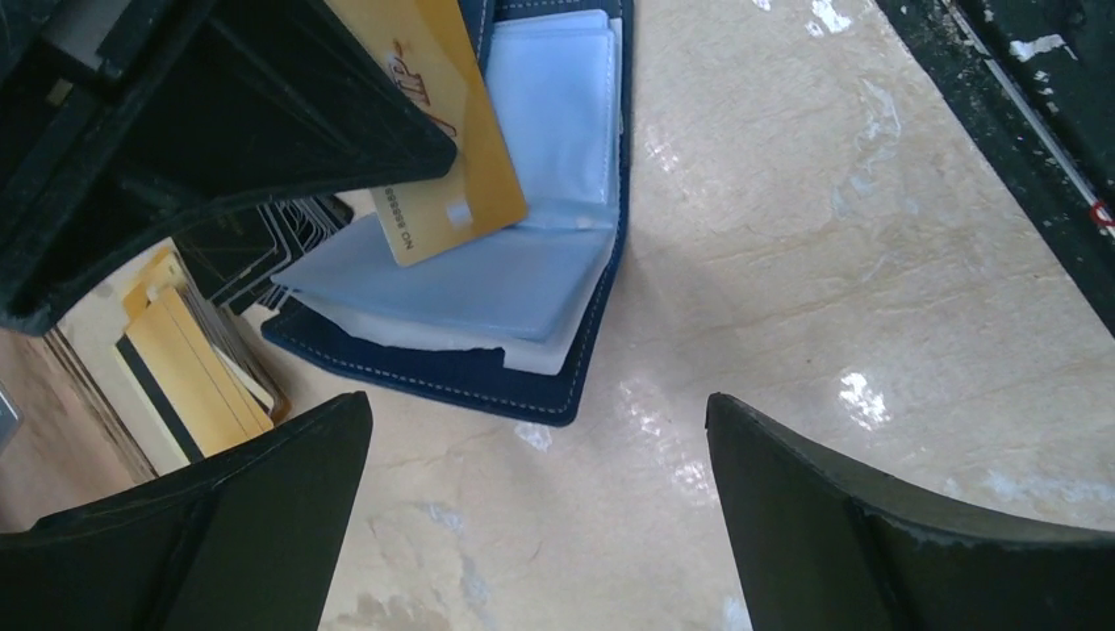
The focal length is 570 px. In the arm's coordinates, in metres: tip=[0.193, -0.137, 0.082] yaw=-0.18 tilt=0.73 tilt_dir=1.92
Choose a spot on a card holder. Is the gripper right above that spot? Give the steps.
Card holder: pixel (462, 377)
Spot straight below the gripper: (560, 393)
Offset right in the image ≈ -0.028 m
Offset up in the image ≈ 0.003 m
Image right, in the arm's axes = (cos(yaw), sin(yaw)) = (cos(-0.18), sin(-0.18)) = (0.984, -0.179)
Image up, in the arm's axes = (-sin(yaw), cos(yaw)) = (0.179, 0.984)
Move = offset right * image right + offset up * image up = -0.028 * (0.984, -0.179) + 0.003 * (0.179, 0.984) = (-0.027, 0.008) m
Target = tip + move = (0.193, -0.137) + (-0.027, 0.008) = (0.166, -0.129) m
Length of the move = sqrt((-0.027)^2 + 0.008^2) = 0.028 m
Lined up (within 0.02 m)? 0.028 >= 0.02, so no
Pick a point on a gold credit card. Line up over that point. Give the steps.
Gold credit card: pixel (439, 213)
Spot straight below the gripper: (560, 393)
Offset right in the image ≈ -0.053 m
Offset up in the image ≈ 0.048 m
Image right, in the arm's axes = (cos(yaw), sin(yaw)) = (cos(-0.18), sin(-0.18)) = (0.984, -0.179)
Image up, in the arm's axes = (-sin(yaw), cos(yaw)) = (0.179, 0.984)
Move = offset right * image right + offset up * image up = -0.053 * (0.984, -0.179) + 0.048 * (0.179, 0.984) = (-0.044, 0.057) m
Target = tip + move = (0.193, -0.137) + (-0.044, 0.057) = (0.149, -0.080) m
Length of the move = sqrt((-0.044)^2 + 0.057^2) = 0.072 m
Lined up already (within 0.02 m)? 0.072 >= 0.02, so no
